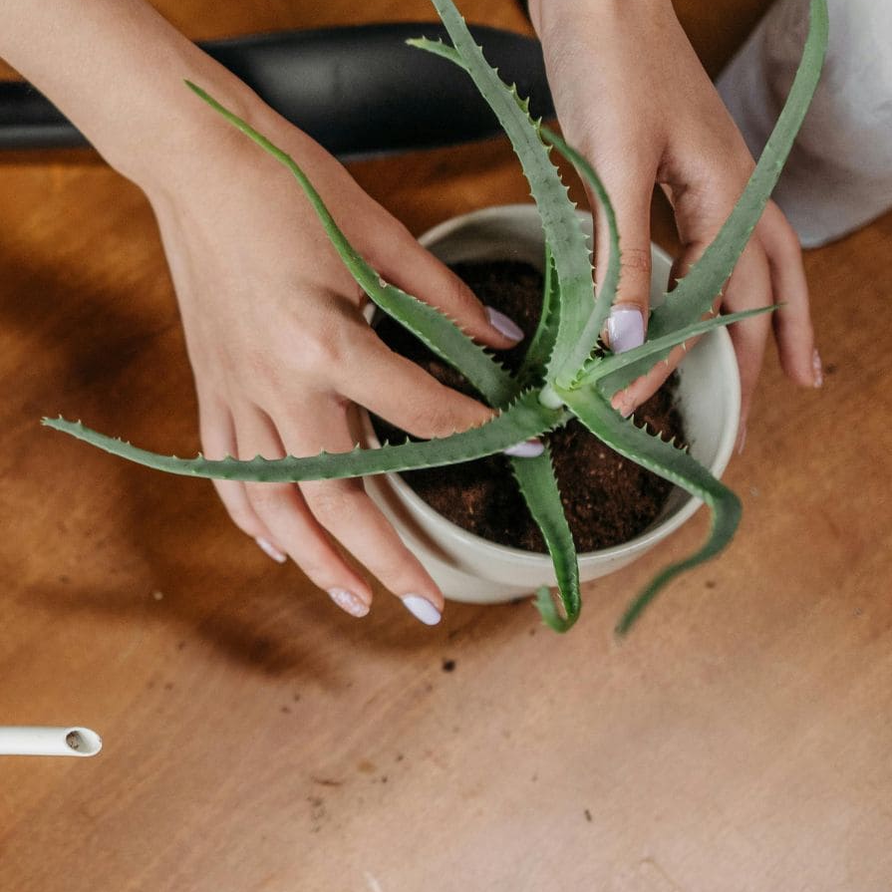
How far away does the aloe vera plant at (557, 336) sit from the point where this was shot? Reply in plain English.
The aloe vera plant at (557, 336) has a depth from the camera of 0.467 m.
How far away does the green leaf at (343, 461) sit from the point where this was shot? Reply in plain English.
The green leaf at (343, 461) has a depth from the camera of 0.420 m.
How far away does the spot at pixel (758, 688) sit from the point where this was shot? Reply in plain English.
The spot at pixel (758, 688) has a depth from the camera of 0.624 m.
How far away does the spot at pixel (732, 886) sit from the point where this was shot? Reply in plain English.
The spot at pixel (732, 886) has a depth from the camera of 0.601 m.
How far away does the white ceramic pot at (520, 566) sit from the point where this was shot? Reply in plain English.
The white ceramic pot at (520, 566) has a depth from the camera of 0.496 m.
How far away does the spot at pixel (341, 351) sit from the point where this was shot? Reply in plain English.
The spot at pixel (341, 351) has a depth from the camera of 0.524 m.
